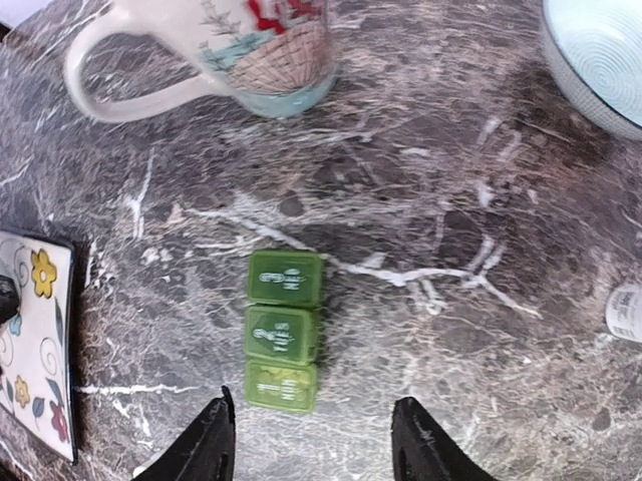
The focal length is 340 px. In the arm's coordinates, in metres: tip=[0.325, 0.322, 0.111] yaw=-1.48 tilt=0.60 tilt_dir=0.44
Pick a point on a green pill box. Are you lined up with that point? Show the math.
Green pill box: at (286, 278)
Where the gripper would land if lowered straight down: (353, 351)
Offset right in the picture ≈ -0.031 m
Offset up in the picture ≈ 0.042 m
Picture right, in the arm's axes = (cos(yaw), sin(yaw)) = (cos(-1.48), sin(-1.48)) = (0.091, -0.996)
Picture up, in the arm's axes = (-sin(yaw), cos(yaw)) = (0.996, 0.091)
Move = offset right × picture right + offset up × picture up = -0.031 × (0.091, -0.996) + 0.042 × (0.996, 0.091) = (0.039, 0.035) m
Target = tip + move = (0.325, 0.322) + (0.039, 0.035) = (0.364, 0.357) m
Length of the move = √(0.039² + 0.035²) = 0.052 m
Lined up (within 0.02 m)? 0.052 ≥ 0.02, so no
